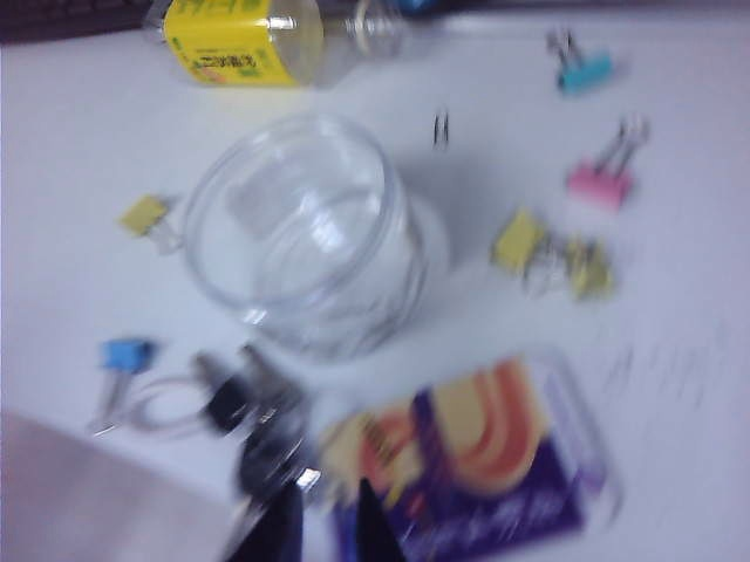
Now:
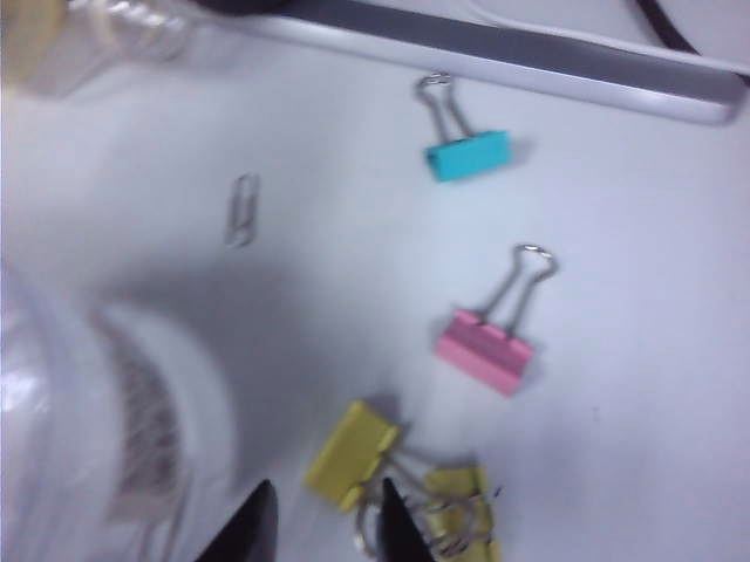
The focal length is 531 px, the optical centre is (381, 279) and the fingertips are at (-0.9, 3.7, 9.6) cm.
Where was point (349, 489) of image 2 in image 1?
[519, 257]
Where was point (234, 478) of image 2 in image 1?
[449, 265]
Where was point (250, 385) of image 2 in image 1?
[454, 218]
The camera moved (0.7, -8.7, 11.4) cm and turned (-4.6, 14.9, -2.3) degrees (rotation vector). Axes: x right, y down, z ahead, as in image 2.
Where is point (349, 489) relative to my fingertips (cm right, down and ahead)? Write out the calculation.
Same point in image 1: (519, 257)
Lens distortion: small
Without the rotation = (519, 257) rotated by (4.6, -14.9, 2.3) degrees = (380, 218)
Parallax in y = 218 - 489 = -271 px
Pixels from centre = 218 - 279 = -61 px
Depth = (focal length × move down - pixels from centre × move ahead) / parallax = (531 × (-8.7) - (-61) × 11.4) / (-271) = (-4619.7 - (-695.4)) / (-271) = -3924.3 / (-271) = 14.5 cm
Right of the camera = (x - centre x) × depth / focal length = (349 - 381) × 14.5 / 531 = -0.9 cm
Down from the camera = (y - centre y) × depth / focal length = (489 - 279) × 14.5 / 531 = 5.7 cm
From the fingertips = (right, down, depth) - fingertips = (-0.9, 5.7, 14.5) - (-0.9, 3.7, 9.6) = (0.0, 2.0, 4.9) cm
Would closing now pinch that exact spot? no
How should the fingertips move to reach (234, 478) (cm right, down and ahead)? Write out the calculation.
Same point in image 1: (449, 265)
Lens distortion: small
Without the rotation = (449, 265) rotated by (4.6, -14.9, 2.3) degrees = (311, 222)
Parallax in y = 222 - 478 = -256 px
Pixels from centre = 222 - 279 = -57 px
Depth = (focal length × move down - pixels from centre × move ahead) / parallax = (531 × (-8.7) - (-57) × 11.4) / (-256) = (-4619.7 - (-649.8)) / (-256) = -3969.9 / (-256) = 15.5 cm
Right of the camera = (x - centre x) × depth / focal length = (234 - 381) × 15.5 / 531 = -4.3 cm
Down from the camera = (y - centre y) × depth / focal length = (478 - 279) × 15.5 / 531 = 5.8 cm
From the fingertips = (right, down, depth) - fingertips = (-4.3, 5.8, 15.5) - (-0.9, 3.7, 9.6) = (-3.4, 2.1, 5.9) cm
Would closing now pinch that exact spot? no
